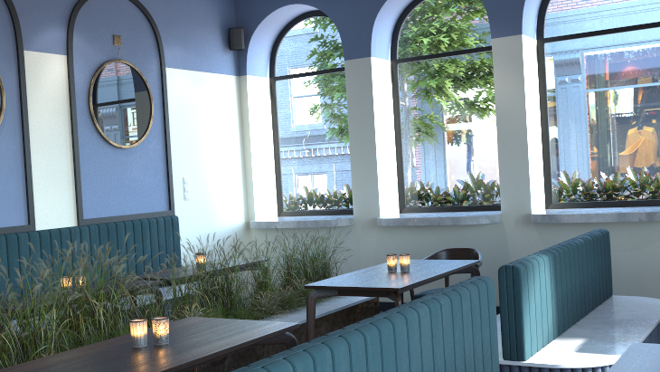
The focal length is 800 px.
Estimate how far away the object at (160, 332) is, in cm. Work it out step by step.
Edges: (160, 316), (160, 345)
Physical size ≈ 13.3 cm
Apparent size = 345 − 316 = 29 px
Distance = focal length × physical size / apparent size = 800 × 13.3 / 29 = 366.9 cm
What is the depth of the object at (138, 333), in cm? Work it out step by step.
Edges: (137, 318), (140, 348)
Physical size ≈ 13.4 cm
Apparent size = √((140 − 137)² + (348 − 318)²) = 30 px
Distance = focal length × physical size / apparent size = 800 × 13.4 / 30 = 357.3 cm
